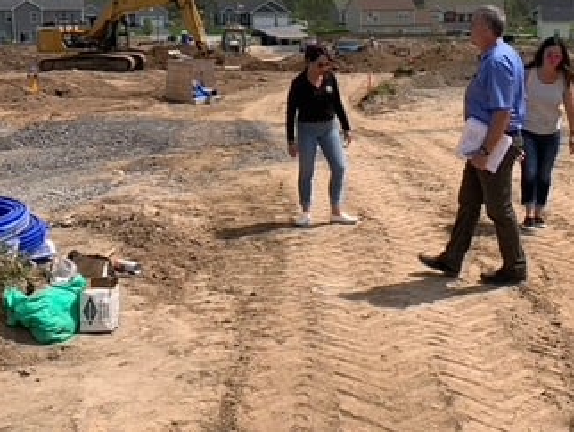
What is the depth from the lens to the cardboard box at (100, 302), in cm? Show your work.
Edges: (100, 278), (100, 334)
Real size across the line of sight ≈ 33.8 cm
Apparent size = 334 - 278 = 56 px
Focal length ≈ 910 px
Depth = focal length × real size / apparent size = 910 × 33.8 / 56 = 549.2 cm
